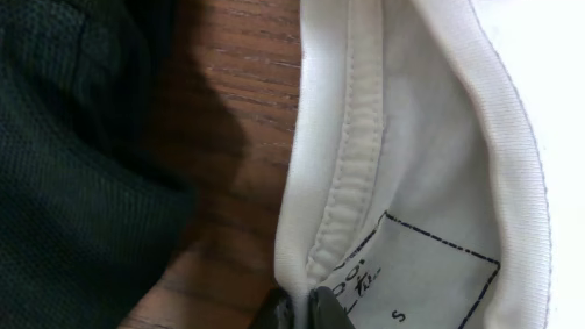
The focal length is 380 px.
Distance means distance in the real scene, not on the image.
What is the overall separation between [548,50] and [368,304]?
0.083 metres

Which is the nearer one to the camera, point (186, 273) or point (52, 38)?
point (52, 38)

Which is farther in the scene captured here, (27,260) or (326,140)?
(326,140)

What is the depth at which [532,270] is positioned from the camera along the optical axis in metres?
0.090

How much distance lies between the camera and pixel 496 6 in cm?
10.3

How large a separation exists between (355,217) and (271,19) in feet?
0.202

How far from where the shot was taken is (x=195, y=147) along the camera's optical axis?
0.348 ft

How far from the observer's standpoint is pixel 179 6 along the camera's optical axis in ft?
0.371

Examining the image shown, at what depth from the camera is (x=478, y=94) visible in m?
0.099

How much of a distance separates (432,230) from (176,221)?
0.208 feet

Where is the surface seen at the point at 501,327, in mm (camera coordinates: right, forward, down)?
(51, 89, 40)

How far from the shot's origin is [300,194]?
0.328 ft

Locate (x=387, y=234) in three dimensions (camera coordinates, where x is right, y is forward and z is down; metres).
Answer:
(0.025, 0.097, 0.018)

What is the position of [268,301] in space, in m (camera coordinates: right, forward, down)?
(-0.005, 0.084, 0.031)

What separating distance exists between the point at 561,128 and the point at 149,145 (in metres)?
0.111

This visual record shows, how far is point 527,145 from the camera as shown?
9.6 centimetres

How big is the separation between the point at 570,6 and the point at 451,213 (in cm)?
6.6

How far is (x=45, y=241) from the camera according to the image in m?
0.069

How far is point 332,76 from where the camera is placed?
4.15 inches

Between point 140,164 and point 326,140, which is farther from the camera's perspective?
point 326,140

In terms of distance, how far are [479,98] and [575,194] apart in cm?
3.4
